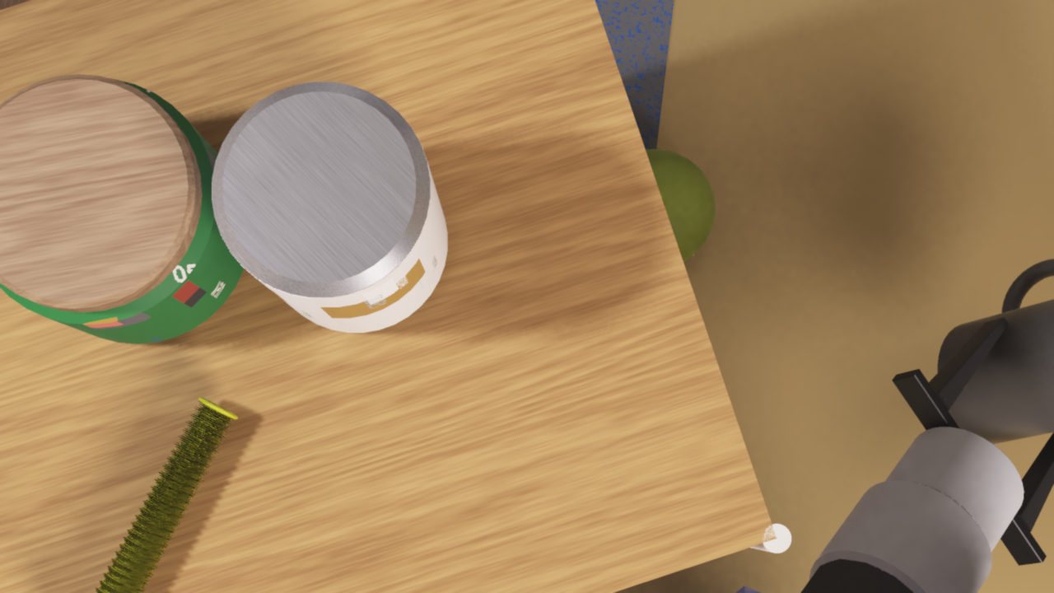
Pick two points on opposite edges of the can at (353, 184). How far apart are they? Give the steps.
Physical size ≈ 6.5 cm
Endpoints: (268, 287), (406, 121)
Size in pixels = √((406 - 268)² + (287 - 121)²) = 216 px
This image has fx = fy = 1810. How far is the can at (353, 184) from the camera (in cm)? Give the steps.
Distance = focal length × physical size / size in pixels = 1810 × 6.5 / 216 = 54.5 cm
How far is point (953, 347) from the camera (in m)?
1.012
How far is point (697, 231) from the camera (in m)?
1.094
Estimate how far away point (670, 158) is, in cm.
109.9
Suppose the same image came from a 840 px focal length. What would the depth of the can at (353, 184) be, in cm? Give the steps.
Distance = focal length × physical size / size in pixels = 840 × 6.5 / 216 = 25.3 cm
